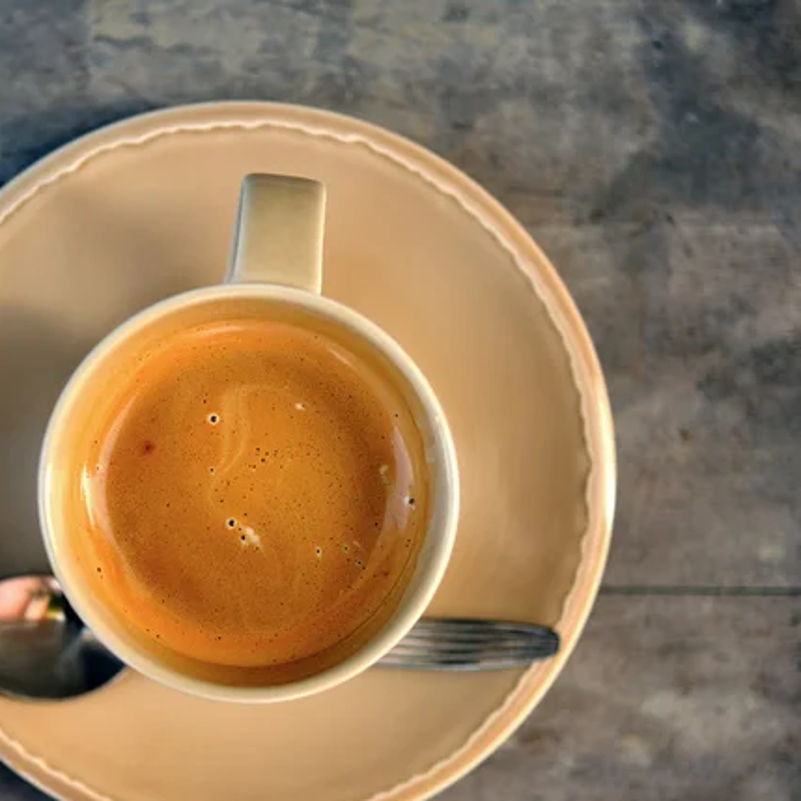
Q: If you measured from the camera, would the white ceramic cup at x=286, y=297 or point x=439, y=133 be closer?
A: the white ceramic cup at x=286, y=297
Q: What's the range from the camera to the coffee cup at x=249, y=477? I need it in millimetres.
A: roughly 297 mm
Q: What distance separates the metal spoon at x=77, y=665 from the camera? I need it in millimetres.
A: roughly 294 mm
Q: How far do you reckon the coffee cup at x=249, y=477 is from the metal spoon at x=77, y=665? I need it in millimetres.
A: roughly 53 mm
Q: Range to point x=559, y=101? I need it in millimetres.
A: roughly 323 mm
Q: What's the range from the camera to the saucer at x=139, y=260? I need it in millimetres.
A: roughly 288 mm
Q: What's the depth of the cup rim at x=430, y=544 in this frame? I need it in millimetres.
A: roughly 267 mm
